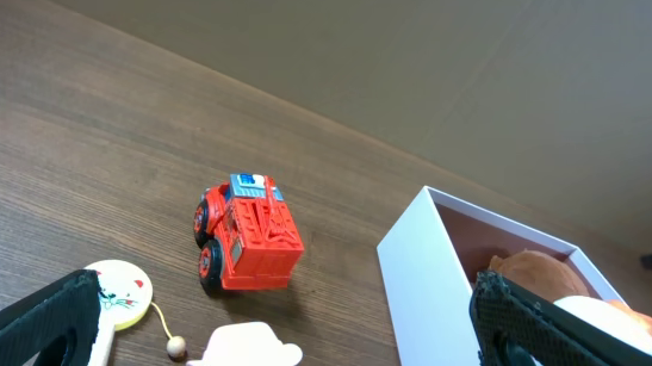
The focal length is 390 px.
If I crop a thin strip at a time from the right side, which of the red toy at (246,230) or the brown plush stays in the picture longer?
The red toy
If the white toy at (243,343) rolls and bumps the brown plush, does the brown plush get pushed right or left as the camera sees it?
Right
